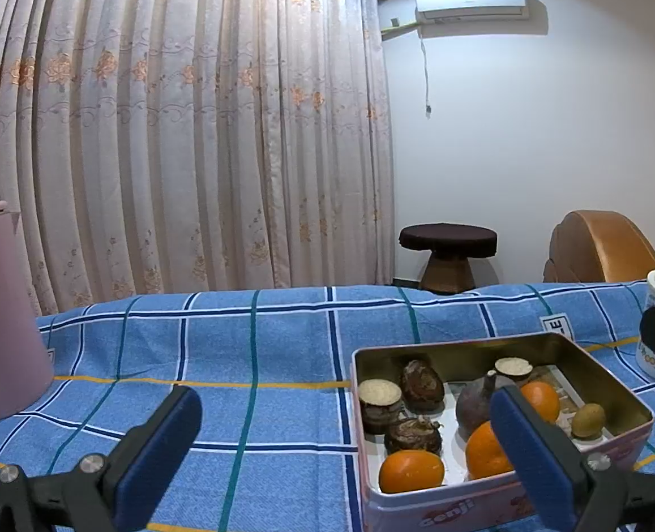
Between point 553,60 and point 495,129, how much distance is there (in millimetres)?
728

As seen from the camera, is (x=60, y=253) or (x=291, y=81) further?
(x=291, y=81)

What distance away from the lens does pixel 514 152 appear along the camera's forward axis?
6.752ft

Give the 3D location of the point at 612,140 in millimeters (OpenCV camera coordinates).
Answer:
(1916, -912, 1652)

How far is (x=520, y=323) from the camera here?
30.7 centimetres

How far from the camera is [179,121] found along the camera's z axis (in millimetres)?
1067

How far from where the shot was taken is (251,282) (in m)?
1.401

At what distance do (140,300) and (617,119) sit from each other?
272.6 centimetres

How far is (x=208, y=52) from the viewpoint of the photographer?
1.098 meters

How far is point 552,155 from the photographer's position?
1.919 m

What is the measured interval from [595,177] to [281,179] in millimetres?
2056

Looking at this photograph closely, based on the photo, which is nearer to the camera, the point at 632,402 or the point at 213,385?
the point at 632,402

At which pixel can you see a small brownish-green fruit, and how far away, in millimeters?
(588,419), 180 millimeters

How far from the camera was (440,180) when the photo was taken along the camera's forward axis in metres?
2.374

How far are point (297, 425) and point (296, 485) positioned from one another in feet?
0.204

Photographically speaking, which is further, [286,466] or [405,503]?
[286,466]

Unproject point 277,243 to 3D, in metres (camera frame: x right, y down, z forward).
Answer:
(-0.216, -0.098, 1.494)

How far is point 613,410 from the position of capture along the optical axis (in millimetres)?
179
